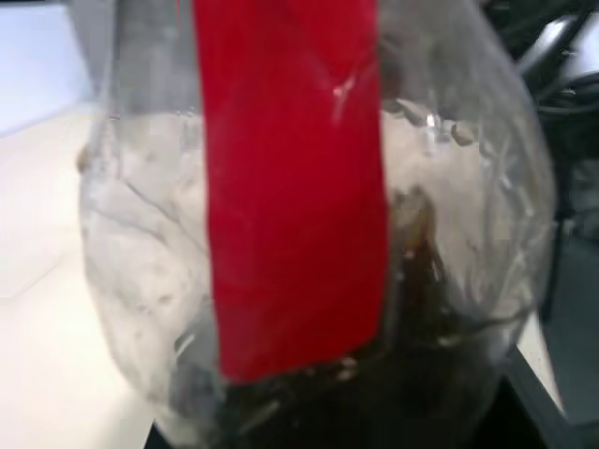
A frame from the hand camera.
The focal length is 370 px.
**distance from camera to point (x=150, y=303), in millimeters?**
163 millimeters

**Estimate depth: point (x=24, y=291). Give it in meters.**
0.312 meters

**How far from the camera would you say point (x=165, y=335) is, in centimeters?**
13.7 centimeters

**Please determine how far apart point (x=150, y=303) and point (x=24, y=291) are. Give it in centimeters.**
22.6 centimeters

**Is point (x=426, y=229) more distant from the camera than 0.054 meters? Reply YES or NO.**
YES

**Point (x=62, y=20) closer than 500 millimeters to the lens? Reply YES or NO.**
NO

